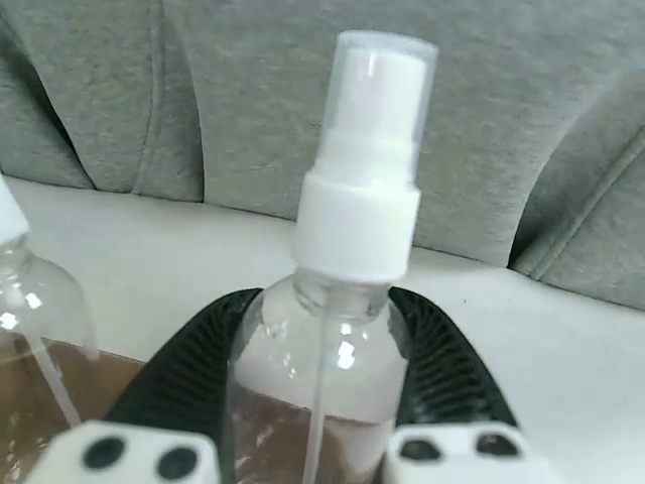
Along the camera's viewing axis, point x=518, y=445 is 8 cm out.
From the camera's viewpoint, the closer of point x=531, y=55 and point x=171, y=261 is point x=531, y=55.
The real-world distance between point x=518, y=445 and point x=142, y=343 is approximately 24 cm.
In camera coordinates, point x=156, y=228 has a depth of 39 cm.
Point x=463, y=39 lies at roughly 24 cm from the camera.
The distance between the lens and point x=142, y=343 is 27 cm.
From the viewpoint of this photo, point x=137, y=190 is 42 cm away.
